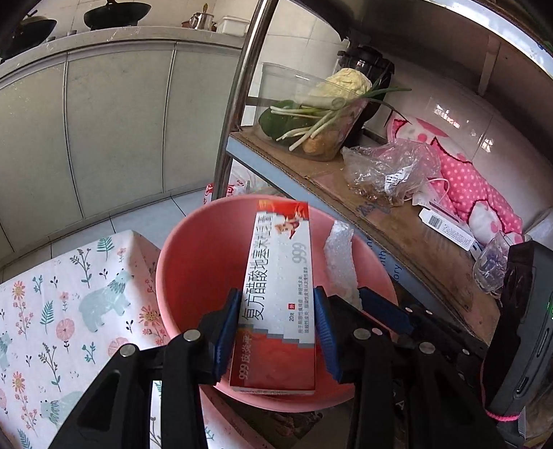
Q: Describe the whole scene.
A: A black gripper holds a red and white box in front of a round pink basin in what looks like a kitchen. To the right is a wooden shelf with a clear container of vegetables, crumpled clear plastic and a pink and white patterned item. A cloth printed with flowers and animals is on the left, with pale cabinet panels and a counter behind.
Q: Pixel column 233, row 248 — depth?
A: around 264 mm
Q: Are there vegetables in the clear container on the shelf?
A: Yes, there are.
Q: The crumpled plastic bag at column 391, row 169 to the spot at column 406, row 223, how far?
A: around 92 mm
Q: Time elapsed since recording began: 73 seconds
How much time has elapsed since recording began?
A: 73 seconds have elapsed since recording began.
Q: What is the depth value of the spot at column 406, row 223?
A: around 315 mm
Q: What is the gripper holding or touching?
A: The gripper is holding a red and white box with Chinese characters on it between its black fingers.
